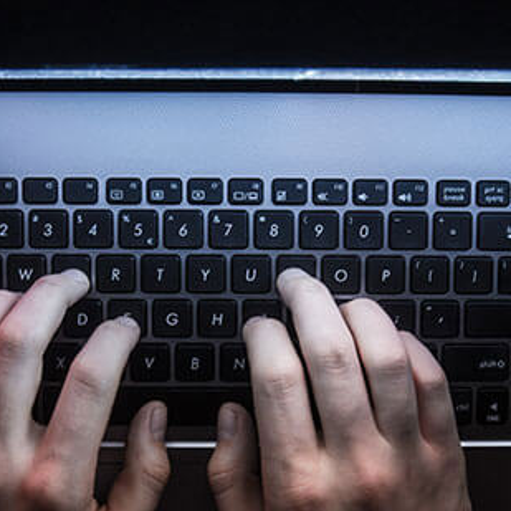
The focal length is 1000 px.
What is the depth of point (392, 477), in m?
0.386
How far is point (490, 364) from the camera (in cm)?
43.5
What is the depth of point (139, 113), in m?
0.429
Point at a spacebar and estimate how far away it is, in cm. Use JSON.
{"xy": [179, 402], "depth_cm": 43.3}
